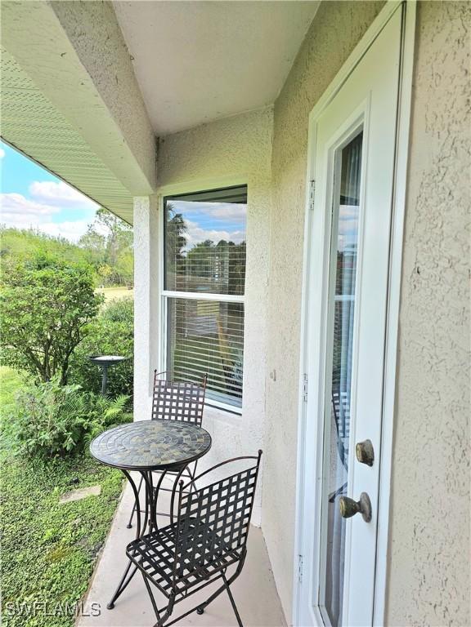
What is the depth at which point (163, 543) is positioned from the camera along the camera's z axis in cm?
176

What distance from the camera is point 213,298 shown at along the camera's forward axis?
9.45ft

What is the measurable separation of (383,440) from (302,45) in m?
1.85

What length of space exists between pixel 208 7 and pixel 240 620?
2.90m

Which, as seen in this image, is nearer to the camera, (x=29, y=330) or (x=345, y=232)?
(x=345, y=232)

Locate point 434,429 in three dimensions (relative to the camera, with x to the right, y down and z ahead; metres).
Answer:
(0.41, 0.24, 0.70)

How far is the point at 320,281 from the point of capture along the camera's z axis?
1474 mm

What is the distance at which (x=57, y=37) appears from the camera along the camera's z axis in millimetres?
1041

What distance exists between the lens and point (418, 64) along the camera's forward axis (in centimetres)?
78

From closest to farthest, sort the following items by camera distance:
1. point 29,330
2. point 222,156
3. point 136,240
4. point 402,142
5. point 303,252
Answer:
point 402,142, point 303,252, point 222,156, point 136,240, point 29,330

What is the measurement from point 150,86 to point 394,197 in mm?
1951

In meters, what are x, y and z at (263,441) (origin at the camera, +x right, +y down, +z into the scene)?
(0.21, 0.95, 2.53)

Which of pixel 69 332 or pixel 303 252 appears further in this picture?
pixel 69 332

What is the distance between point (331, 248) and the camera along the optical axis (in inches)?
55.9

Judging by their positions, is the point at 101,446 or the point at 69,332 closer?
the point at 101,446

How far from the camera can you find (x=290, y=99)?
195 cm

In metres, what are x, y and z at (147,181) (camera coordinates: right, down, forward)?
(-0.71, -1.07, 2.76)

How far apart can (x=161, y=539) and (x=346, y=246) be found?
1.73 meters

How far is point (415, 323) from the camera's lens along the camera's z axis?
0.78m

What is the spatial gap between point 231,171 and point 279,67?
0.81 meters

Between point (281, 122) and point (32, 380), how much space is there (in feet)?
16.6

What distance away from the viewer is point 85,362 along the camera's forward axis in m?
5.68

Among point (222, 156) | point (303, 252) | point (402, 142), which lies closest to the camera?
point (402, 142)
